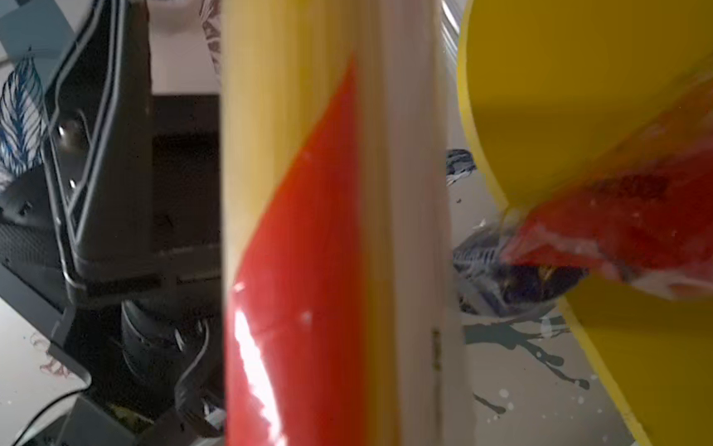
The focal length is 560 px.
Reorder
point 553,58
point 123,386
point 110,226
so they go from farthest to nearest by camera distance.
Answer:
point 553,58
point 123,386
point 110,226

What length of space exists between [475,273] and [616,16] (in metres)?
0.169

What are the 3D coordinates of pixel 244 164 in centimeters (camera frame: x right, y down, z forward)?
(-1.1, -0.5, 5.5)

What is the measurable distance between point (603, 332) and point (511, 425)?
0.599 m

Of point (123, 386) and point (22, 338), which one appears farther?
point (22, 338)

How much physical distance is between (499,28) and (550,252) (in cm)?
14.8

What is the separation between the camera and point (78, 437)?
25.5 cm

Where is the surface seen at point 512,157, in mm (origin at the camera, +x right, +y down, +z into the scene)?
(76, -29, 283)

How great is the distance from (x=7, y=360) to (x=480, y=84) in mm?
684

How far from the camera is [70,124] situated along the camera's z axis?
0.179m

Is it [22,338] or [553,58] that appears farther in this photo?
[22,338]

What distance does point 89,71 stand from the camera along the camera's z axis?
0.571ft

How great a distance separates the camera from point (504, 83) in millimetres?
288

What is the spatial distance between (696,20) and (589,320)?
0.162 meters

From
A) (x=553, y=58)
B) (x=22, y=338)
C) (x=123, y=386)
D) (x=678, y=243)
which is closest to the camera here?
(x=678, y=243)

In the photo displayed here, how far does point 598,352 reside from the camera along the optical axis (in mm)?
280

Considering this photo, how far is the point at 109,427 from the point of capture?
0.250 meters

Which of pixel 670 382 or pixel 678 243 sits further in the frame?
pixel 670 382

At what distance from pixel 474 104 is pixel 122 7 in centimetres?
18.1

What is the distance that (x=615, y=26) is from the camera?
0.306m

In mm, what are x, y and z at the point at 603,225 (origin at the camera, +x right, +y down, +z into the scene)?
(67, 2, 156)

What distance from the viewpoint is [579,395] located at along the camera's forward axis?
33.54 inches

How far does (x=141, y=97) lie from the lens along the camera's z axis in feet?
0.501
